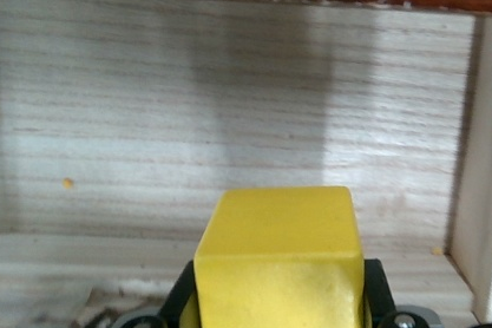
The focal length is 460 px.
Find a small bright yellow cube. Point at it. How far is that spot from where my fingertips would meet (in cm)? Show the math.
Where the fingertips would meet: at (284, 281), depth ≈ 16.4 cm
Small bright yellow cube: at (280, 292), depth ≈ 13.4 cm
Forward = object depth - fingertip depth = 13.4 - 16.4 = -3.0 cm
Right of the fingertips ≈ 0.1 cm
Down from the fingertips ≈ -0.8 cm
Total distance = √(forward² + right² + down²) = √((-3.0)² + 0.1² + (-0.8)²) = 3.1 cm
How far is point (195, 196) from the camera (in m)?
0.241
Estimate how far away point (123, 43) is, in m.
0.226
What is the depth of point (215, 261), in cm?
13.2
